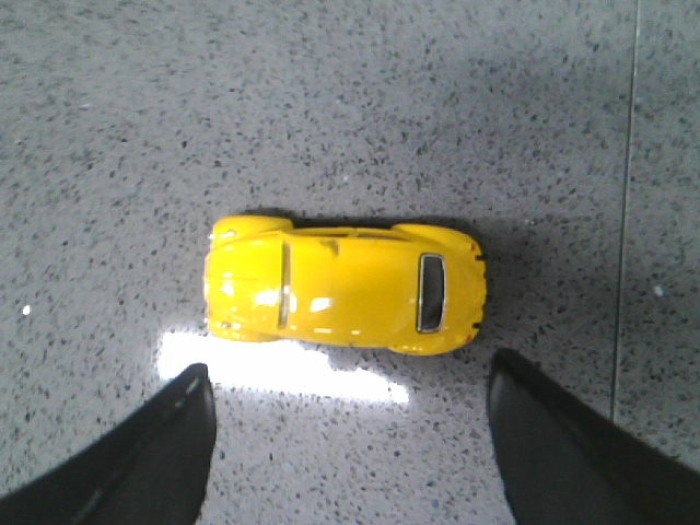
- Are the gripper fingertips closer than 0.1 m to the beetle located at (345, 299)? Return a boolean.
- true
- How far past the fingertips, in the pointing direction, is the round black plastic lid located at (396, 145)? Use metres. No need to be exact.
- I can't tell, because I don't see any round black plastic lid.
